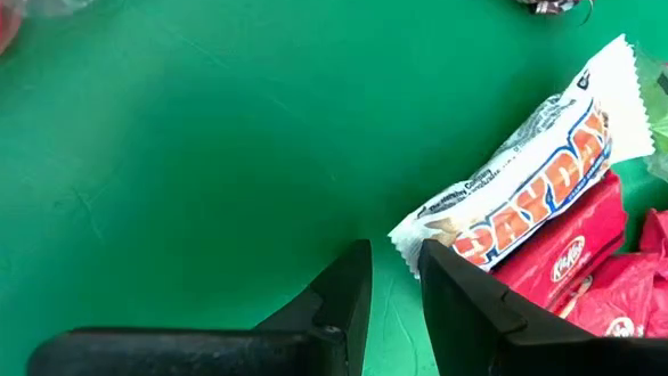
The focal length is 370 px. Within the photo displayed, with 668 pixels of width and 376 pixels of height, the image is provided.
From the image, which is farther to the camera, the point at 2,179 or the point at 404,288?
the point at 404,288

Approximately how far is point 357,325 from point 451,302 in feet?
0.064

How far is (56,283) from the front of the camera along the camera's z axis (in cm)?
8.8

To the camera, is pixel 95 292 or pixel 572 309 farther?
pixel 572 309

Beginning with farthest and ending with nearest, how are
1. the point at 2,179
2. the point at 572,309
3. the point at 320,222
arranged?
the point at 572,309 → the point at 320,222 → the point at 2,179

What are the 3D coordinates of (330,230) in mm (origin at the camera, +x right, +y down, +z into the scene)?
(-1, 13, 110)

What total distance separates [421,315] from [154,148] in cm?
9.8

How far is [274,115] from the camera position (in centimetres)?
10.0

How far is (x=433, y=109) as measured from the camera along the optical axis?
0.117m

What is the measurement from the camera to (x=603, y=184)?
0.129 meters

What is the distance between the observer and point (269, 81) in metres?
0.098

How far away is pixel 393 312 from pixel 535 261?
0.163ft

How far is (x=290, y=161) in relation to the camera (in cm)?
10.3

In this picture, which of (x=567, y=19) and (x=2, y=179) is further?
(x=567, y=19)

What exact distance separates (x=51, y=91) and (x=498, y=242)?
0.122m

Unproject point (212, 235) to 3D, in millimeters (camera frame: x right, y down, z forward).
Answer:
(-32, 12, 99)

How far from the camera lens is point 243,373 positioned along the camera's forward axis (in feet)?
0.120

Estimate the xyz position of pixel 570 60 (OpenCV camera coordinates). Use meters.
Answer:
(0.090, -0.048, 0.136)

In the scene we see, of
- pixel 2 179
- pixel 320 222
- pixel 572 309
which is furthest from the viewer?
pixel 572 309

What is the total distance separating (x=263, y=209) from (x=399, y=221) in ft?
0.143

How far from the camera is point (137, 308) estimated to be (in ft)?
0.310

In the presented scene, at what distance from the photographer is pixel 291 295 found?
108 mm
